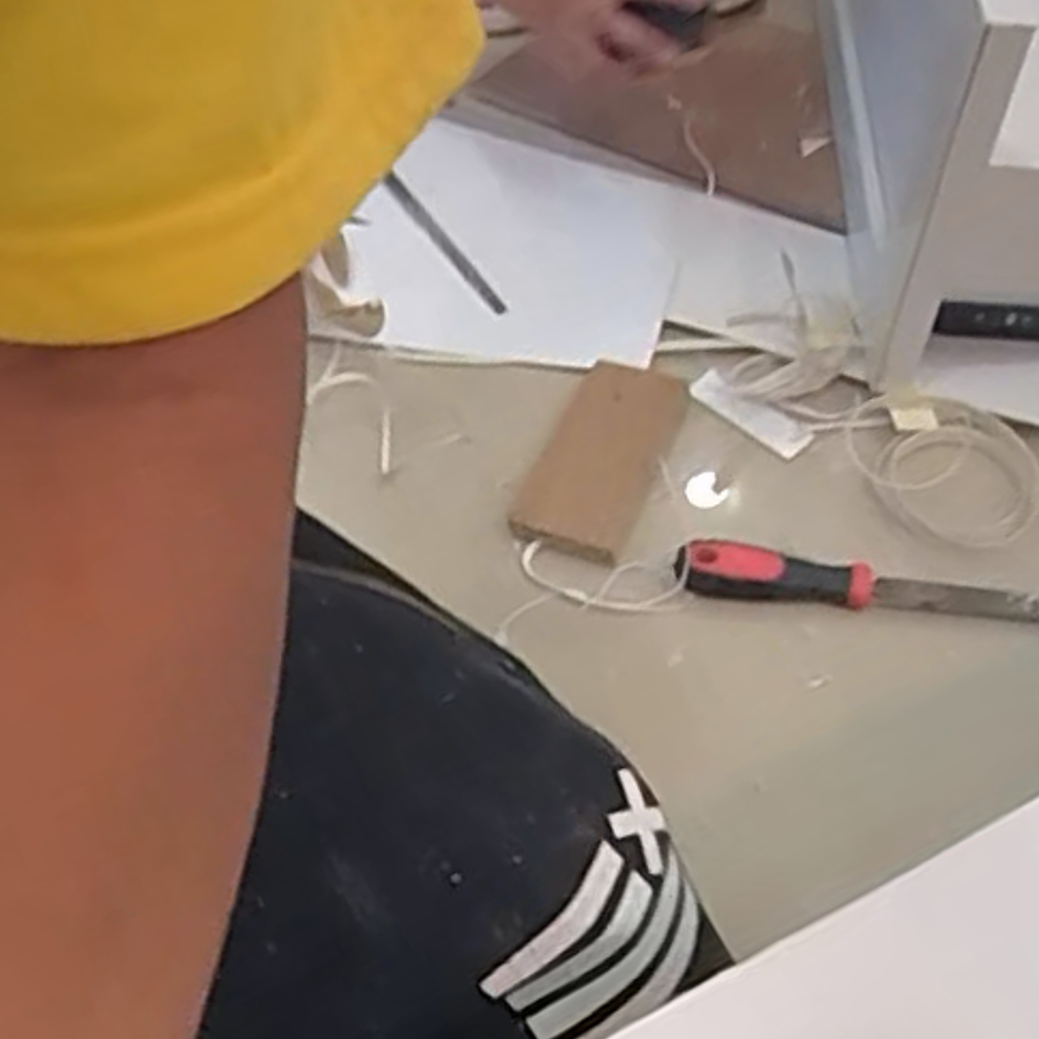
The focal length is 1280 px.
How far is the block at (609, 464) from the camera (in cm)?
77.8
